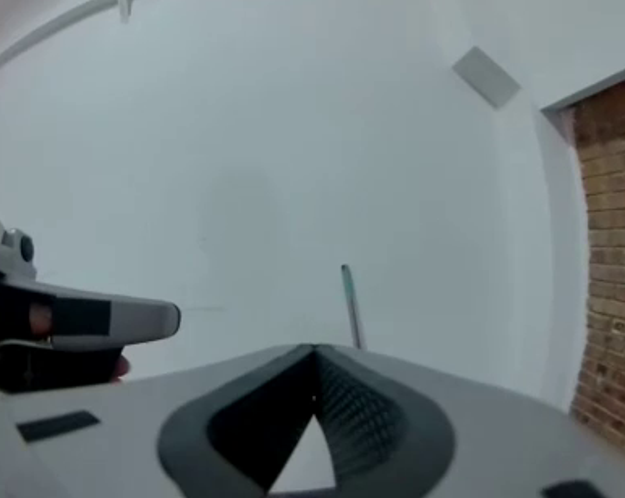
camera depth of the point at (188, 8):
55.8 centimeters
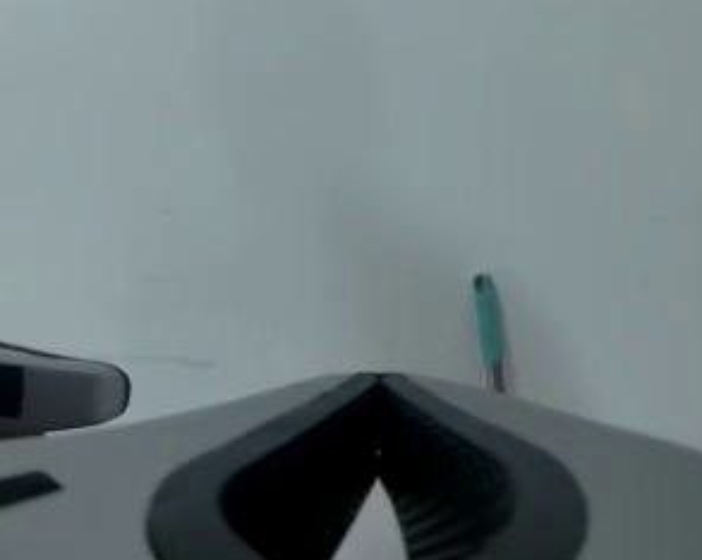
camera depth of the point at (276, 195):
41.1 centimeters
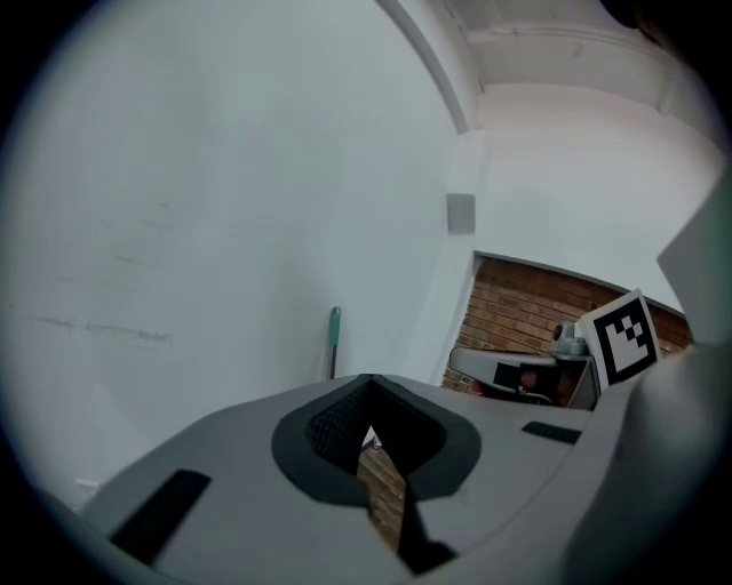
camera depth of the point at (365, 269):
48.0 centimeters
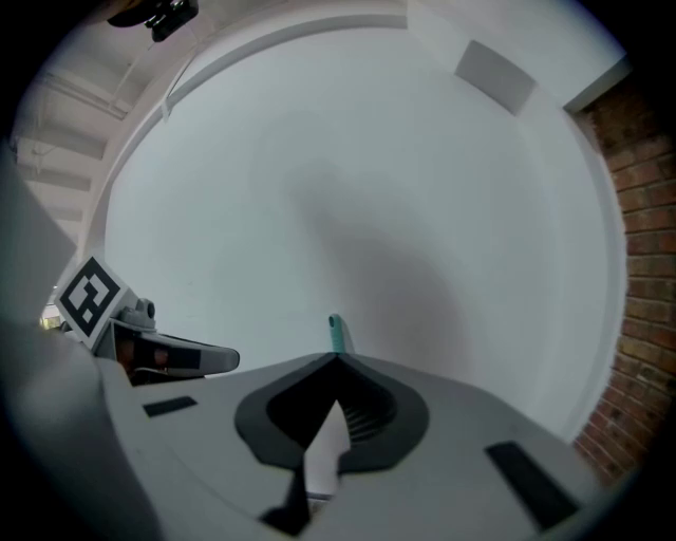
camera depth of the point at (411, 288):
27.2 centimeters
